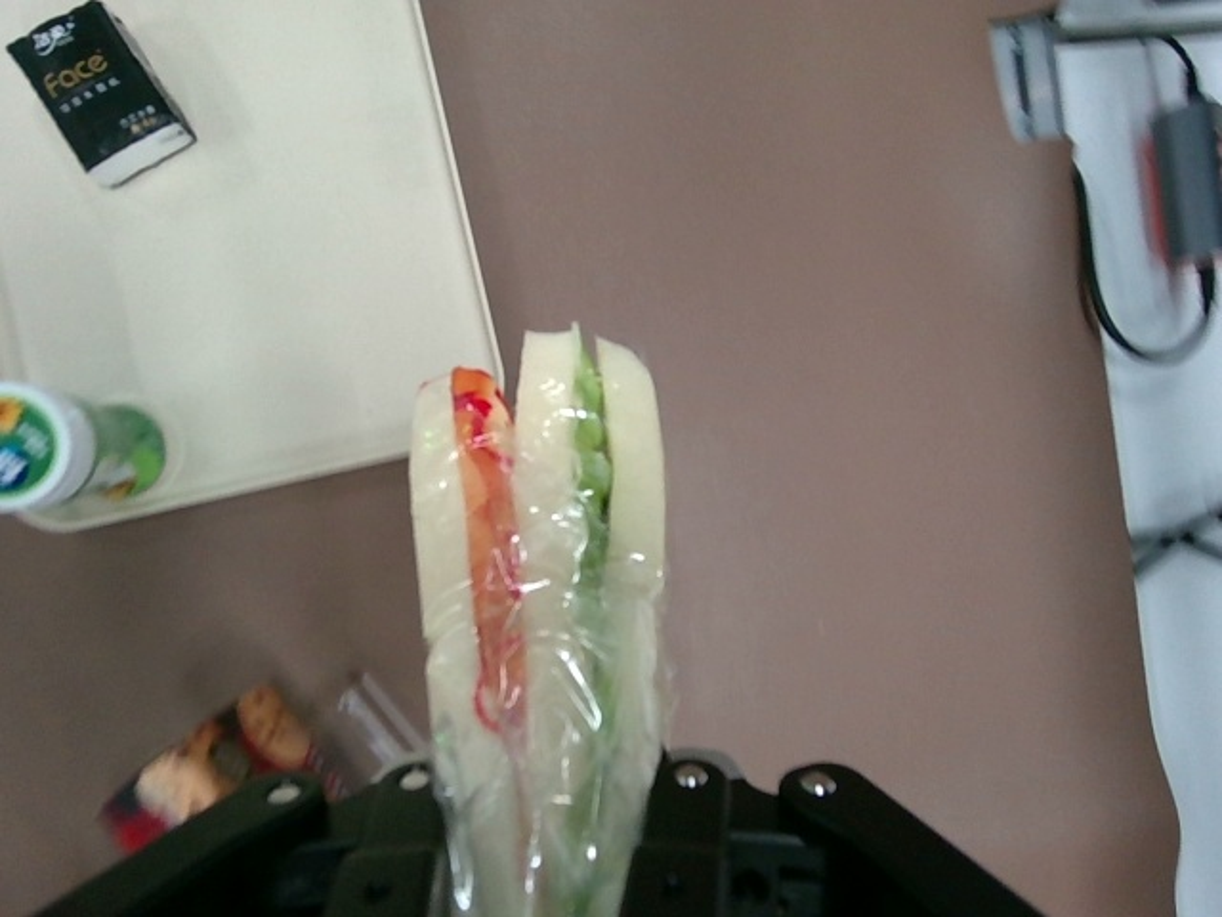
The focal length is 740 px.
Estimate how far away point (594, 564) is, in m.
0.137
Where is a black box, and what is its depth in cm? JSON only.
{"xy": [100, 90], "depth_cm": 36.5}
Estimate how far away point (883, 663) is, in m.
0.429
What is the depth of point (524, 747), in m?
0.118
